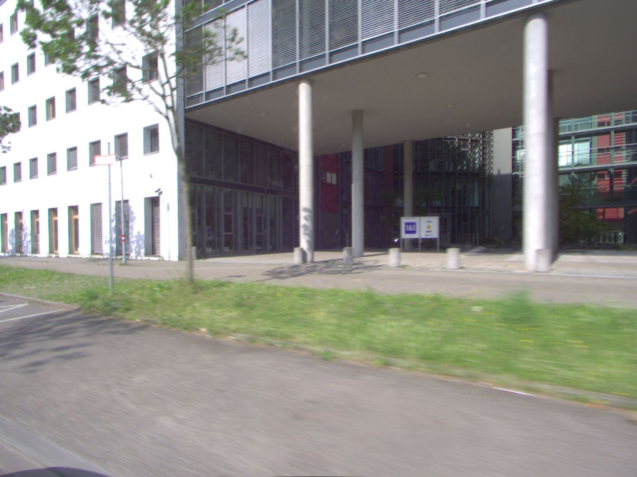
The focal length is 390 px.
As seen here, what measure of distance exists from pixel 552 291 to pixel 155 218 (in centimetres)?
1851

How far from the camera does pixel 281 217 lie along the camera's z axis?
2684 cm

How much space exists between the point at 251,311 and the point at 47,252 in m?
26.0

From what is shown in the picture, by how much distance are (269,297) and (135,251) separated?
616 inches

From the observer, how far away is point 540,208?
36.8 feet

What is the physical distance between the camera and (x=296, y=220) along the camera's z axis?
92.7 feet

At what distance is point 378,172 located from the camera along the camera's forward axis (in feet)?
132

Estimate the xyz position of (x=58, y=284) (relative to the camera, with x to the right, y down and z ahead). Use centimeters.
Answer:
(-748, 128, 1110)

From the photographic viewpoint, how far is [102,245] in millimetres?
22812

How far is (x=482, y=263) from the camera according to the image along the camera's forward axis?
1474cm

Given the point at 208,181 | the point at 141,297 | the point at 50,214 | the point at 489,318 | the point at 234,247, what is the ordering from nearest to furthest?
the point at 489,318 → the point at 141,297 → the point at 208,181 → the point at 234,247 → the point at 50,214

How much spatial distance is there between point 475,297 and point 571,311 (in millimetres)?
1917

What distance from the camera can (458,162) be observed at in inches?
1615

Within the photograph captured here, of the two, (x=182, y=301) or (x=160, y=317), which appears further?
(x=182, y=301)

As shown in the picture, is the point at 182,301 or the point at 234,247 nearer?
the point at 182,301

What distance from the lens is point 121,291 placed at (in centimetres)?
862

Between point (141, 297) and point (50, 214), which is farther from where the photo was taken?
point (50, 214)

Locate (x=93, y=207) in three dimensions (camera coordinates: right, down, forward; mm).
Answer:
(-13412, -1799, 23145)

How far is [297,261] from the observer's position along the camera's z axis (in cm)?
1526

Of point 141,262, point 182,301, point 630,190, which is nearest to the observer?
point 182,301

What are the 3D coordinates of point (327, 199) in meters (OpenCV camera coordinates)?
(0.72, -3.07, 31.85)

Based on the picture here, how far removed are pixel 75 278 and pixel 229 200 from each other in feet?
44.6

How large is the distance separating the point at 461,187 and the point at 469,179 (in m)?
2.07
